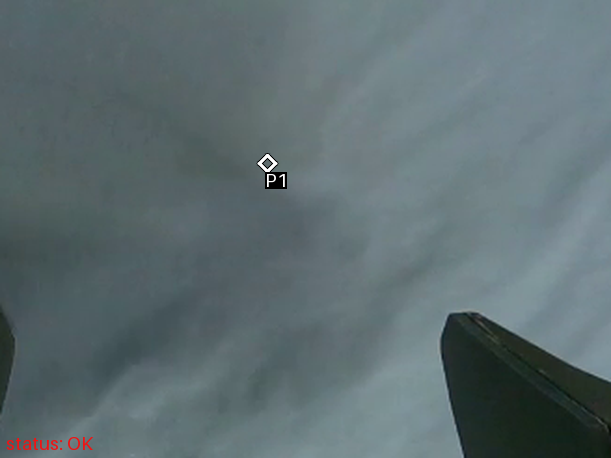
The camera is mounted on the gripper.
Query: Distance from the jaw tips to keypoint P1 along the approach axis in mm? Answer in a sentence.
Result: The along-axis distance from the fingertips to keypoint P1 works out to 42mm.
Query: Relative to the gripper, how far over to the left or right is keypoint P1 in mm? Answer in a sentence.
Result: Centering the tool tip on keypoint P1 calls for a sideways translation of 9mm to the right.
